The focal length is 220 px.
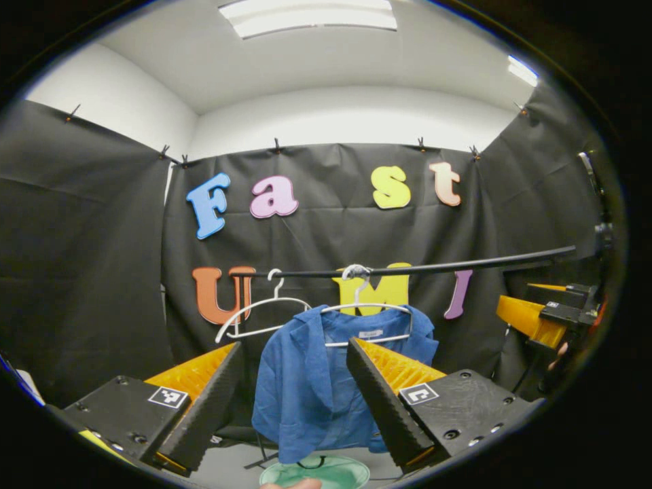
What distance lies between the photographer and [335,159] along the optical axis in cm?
96.5

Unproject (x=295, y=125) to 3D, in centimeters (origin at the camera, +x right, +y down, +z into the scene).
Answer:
(-21.2, -113.5, 155.2)

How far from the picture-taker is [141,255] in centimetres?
63.3

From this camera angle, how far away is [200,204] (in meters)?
0.865

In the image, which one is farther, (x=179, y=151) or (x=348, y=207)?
(x=179, y=151)

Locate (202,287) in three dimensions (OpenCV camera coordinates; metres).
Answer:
(-0.516, 0.208, 0.792)

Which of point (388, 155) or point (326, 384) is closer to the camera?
point (326, 384)

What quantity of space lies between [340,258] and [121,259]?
2.879 feet

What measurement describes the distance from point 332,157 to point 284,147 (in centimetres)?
24.8

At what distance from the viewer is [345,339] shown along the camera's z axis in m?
0.397

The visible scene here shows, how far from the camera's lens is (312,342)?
1.176 feet

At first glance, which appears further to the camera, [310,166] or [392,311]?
[310,166]

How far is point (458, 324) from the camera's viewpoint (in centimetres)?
79.5

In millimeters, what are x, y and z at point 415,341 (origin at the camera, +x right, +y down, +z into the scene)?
(192, 221, 381)

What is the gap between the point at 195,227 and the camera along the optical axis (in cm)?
86.7

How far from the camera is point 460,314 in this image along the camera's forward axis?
2.616 feet

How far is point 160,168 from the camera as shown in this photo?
780mm

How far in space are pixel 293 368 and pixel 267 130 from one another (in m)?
1.887

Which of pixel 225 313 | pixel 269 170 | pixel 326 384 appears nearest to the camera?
pixel 326 384

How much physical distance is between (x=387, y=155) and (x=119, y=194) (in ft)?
4.068

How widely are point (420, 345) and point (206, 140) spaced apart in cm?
224.3

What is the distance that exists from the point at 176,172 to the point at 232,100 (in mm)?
1548

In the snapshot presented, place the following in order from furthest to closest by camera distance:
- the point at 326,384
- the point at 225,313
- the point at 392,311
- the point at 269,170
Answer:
the point at 269,170 > the point at 225,313 > the point at 392,311 > the point at 326,384
